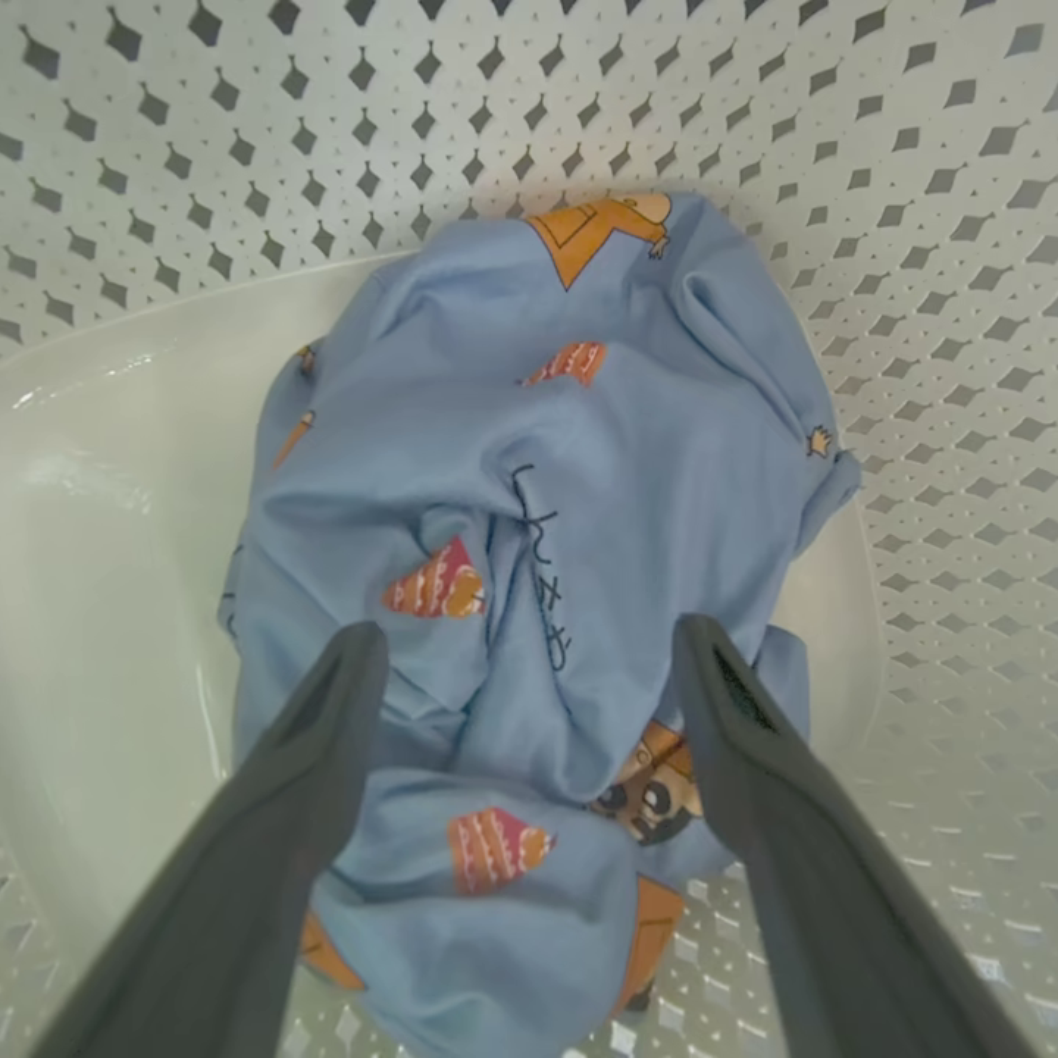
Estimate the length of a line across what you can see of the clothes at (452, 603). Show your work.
Physical size ≈ 12.5 cm
Opposite edges: (232, 559), (806, 676)
Apparent size = √((806 − 232)² + (676 − 559)²) = 586 px
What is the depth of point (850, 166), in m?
0.156
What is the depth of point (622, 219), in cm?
16.1
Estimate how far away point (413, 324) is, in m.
0.145
